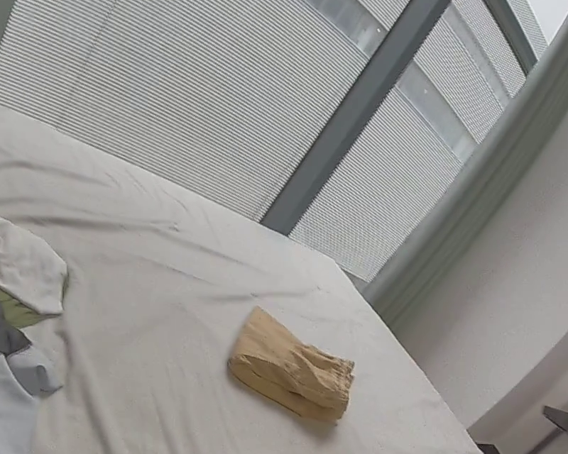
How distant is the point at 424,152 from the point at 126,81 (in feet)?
4.73

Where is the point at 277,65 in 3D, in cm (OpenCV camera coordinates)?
(-1.0, -65.6, 147.9)

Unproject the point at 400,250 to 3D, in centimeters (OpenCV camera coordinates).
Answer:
(65.0, 12.1, 207.0)

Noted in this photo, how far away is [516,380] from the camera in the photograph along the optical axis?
1.75 m

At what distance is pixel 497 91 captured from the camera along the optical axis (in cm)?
192.1

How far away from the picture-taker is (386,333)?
56.54 inches

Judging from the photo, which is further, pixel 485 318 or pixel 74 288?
pixel 485 318

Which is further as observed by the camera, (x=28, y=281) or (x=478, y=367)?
(x=478, y=367)

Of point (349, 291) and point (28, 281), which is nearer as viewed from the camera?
point (28, 281)

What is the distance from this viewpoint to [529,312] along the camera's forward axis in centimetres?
182.9

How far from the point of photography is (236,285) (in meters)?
0.89

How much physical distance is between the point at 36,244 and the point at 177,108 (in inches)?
39.90

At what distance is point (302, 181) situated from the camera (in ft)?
5.63

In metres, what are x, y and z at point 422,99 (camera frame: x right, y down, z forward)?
(0.673, -0.615, 1.756)

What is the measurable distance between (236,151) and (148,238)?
0.84m

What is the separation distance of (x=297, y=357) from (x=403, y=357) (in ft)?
2.73

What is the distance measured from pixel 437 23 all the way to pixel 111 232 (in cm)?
168.6

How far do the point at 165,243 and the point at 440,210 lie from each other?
1.61 metres

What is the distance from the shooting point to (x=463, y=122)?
191.3cm

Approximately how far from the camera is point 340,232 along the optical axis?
6.270 ft

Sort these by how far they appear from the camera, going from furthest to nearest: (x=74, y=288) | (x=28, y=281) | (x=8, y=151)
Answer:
1. (x=8, y=151)
2. (x=74, y=288)
3. (x=28, y=281)

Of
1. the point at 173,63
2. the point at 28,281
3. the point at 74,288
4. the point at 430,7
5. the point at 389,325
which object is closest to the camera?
the point at 28,281

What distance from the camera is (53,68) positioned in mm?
1099
